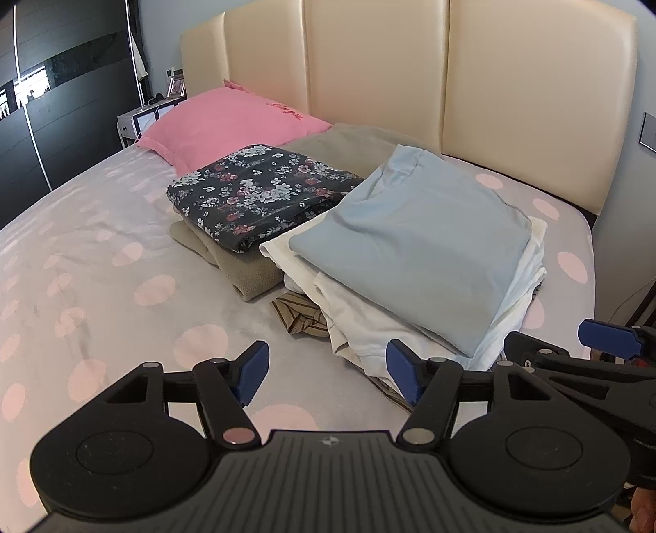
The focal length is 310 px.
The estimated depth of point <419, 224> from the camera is 31 cm.
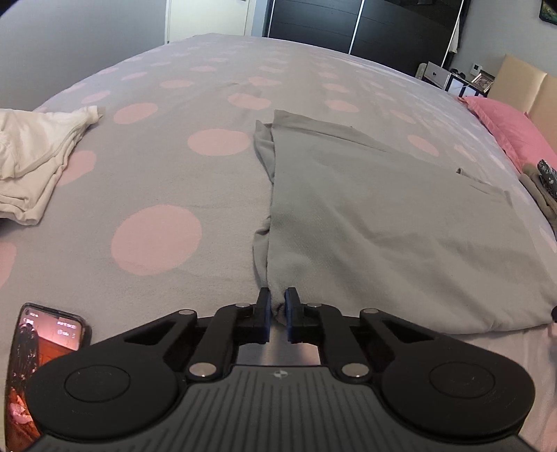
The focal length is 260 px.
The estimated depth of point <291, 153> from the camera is 27 cm.
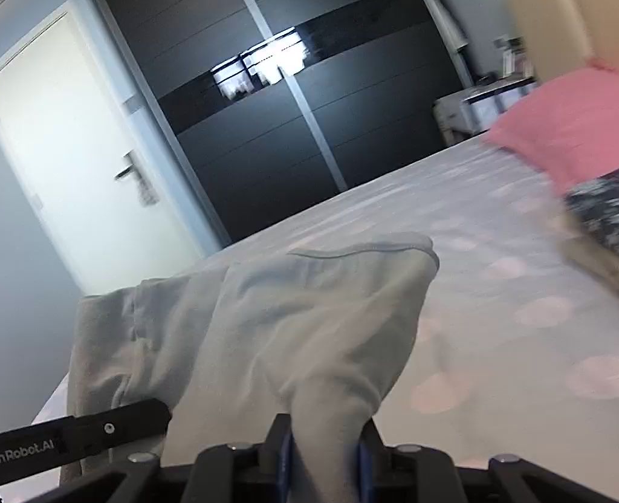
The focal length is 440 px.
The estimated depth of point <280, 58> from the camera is 240 cm.
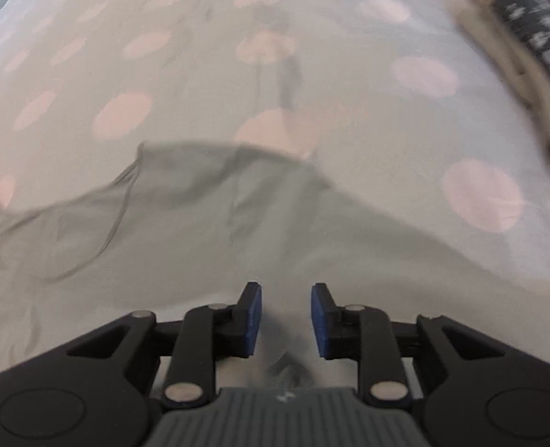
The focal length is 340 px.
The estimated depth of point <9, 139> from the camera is 37 cm.
